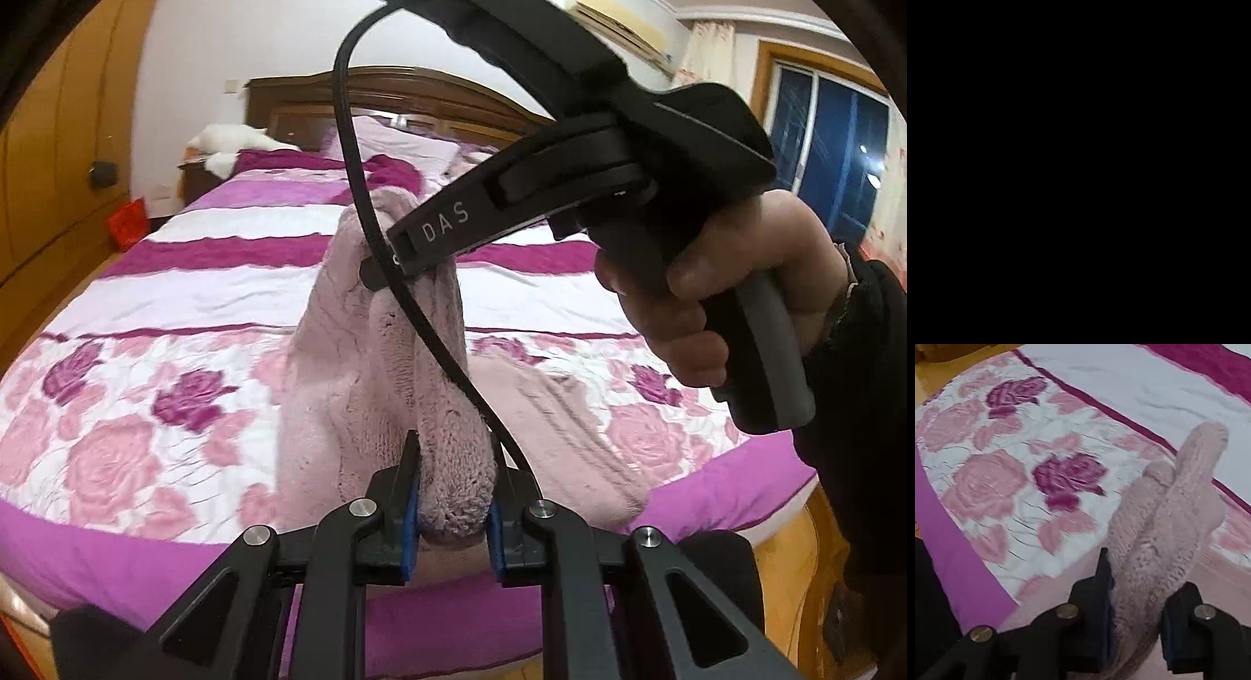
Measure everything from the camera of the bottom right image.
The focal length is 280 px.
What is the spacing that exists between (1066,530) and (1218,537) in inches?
6.77

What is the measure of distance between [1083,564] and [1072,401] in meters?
0.27

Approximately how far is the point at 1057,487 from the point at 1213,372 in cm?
37.6

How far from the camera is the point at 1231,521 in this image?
29.4 centimetres

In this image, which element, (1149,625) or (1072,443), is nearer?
(1149,625)

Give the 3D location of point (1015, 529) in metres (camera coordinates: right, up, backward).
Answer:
(-0.081, -0.022, -0.328)

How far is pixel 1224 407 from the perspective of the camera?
0.39m

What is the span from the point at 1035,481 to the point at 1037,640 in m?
0.30

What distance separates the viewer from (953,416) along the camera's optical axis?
17.92 inches

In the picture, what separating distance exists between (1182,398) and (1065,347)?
0.29 metres

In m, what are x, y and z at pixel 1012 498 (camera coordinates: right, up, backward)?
(-0.090, 0.016, -0.349)

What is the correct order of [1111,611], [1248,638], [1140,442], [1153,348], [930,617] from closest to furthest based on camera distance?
1. [1248,638]
2. [1111,611]
3. [930,617]
4. [1140,442]
5. [1153,348]

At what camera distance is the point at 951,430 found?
17.13 inches

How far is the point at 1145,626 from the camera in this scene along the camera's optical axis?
9.6 cm

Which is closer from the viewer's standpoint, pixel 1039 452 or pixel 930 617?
pixel 930 617

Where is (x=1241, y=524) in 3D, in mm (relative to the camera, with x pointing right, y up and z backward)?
(184, -19, -290)

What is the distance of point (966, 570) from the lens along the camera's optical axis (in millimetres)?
316

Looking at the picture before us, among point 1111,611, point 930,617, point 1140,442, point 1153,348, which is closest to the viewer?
point 1111,611

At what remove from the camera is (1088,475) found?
0.35m

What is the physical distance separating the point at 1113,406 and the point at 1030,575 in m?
0.28

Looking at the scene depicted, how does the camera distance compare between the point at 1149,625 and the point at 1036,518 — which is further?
the point at 1036,518

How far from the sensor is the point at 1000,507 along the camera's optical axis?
1.133ft

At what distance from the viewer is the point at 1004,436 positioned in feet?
1.33
